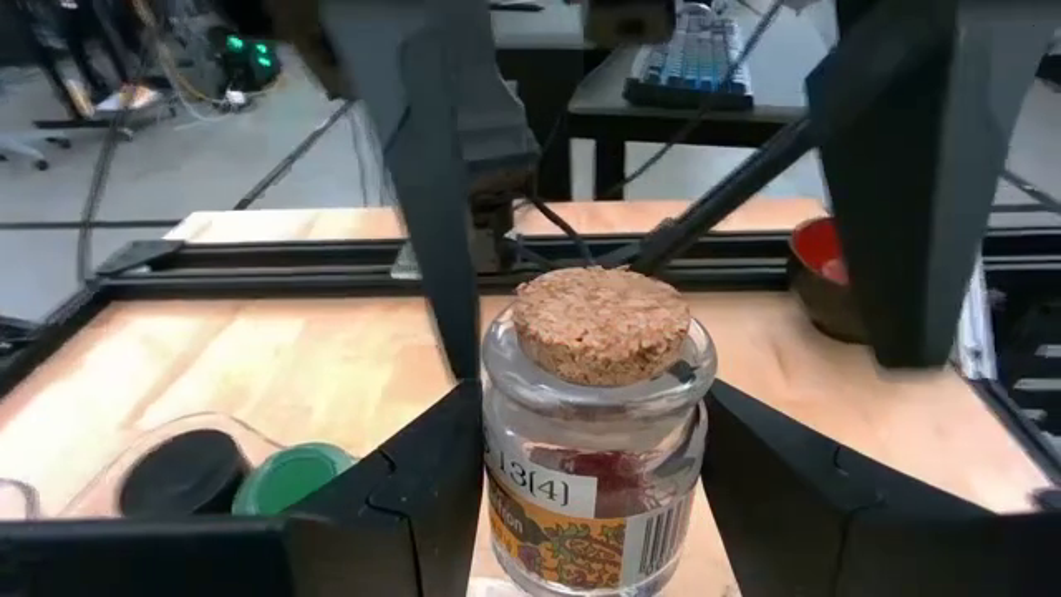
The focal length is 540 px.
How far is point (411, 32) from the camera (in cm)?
8.5
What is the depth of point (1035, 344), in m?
0.480
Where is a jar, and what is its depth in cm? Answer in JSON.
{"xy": [594, 448], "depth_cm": 8.8}
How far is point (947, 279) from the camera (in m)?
0.088
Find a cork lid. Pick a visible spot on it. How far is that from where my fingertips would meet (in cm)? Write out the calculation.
Where the fingertips would meet: at (584, 397), depth ≈ 11.0 cm
Cork lid: at (599, 317), depth ≈ 9.1 cm
Forward = object depth − fingertip depth = 9.1 − 11.0 = -1.9 cm
Right of the fingertips ≈ 0.1 cm
Down from the fingertips ≈ -1.7 cm
Straight-line distance = √(forward² + right² + down²) = √((-1.9)² + 0.1² + (-1.7)²) = 2.6 cm
